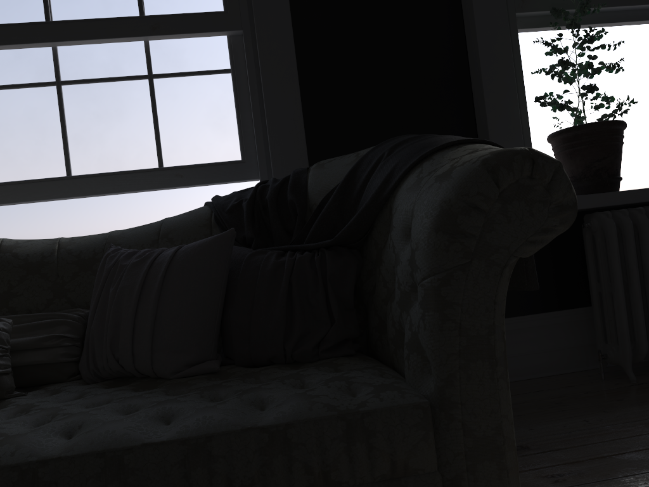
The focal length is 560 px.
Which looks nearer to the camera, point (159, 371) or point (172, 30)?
point (159, 371)

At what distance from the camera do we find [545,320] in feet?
9.80

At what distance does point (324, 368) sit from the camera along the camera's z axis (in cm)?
155

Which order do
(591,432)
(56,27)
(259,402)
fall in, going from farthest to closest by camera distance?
(56,27) → (591,432) → (259,402)

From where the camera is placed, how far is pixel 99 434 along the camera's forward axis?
3.86 feet

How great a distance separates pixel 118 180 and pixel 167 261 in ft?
3.67

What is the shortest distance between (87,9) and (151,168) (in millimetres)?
796

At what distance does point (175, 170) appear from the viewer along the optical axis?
8.92ft

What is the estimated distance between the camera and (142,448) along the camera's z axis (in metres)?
1.14

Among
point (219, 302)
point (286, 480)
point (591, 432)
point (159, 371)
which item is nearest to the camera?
point (286, 480)

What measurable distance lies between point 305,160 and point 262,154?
0.68 feet

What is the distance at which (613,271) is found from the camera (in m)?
2.66

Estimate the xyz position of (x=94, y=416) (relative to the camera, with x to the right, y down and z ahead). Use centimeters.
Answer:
(-53, 37, 129)

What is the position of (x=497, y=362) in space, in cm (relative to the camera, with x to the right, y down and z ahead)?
(37, 23, 121)

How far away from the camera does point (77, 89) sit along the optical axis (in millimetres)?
2694

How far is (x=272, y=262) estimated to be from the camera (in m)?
1.79

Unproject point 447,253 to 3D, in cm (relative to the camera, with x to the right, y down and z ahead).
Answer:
(27, 0, 123)

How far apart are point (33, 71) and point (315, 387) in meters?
2.24

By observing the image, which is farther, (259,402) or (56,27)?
(56,27)

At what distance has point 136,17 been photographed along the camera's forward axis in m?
2.67

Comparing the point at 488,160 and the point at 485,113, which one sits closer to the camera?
the point at 488,160

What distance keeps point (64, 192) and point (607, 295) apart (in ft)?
8.72

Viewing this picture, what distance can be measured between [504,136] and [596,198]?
0.54 metres
